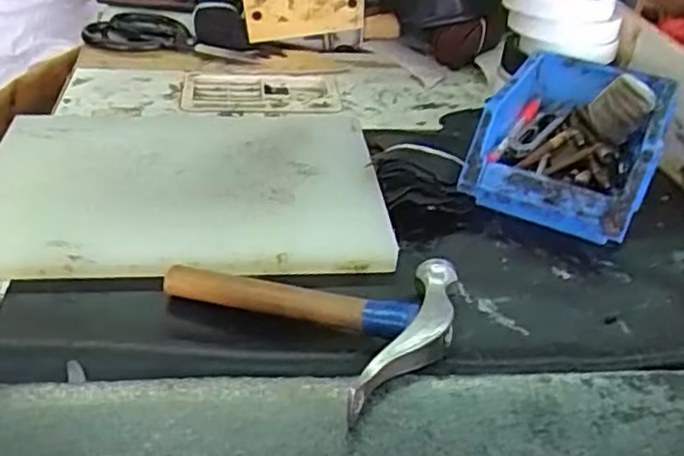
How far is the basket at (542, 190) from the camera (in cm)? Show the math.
Edges: (482, 112), (657, 168)
Real size ≈ 14.7 cm
Size in pixels = √((657 - 482)² + (168 - 112)²) = 184 px
Focal length ≈ 690 px
Distance from the camera = focal length × real size / size in pixels = 690 × 14.7 / 184 = 55.1 cm
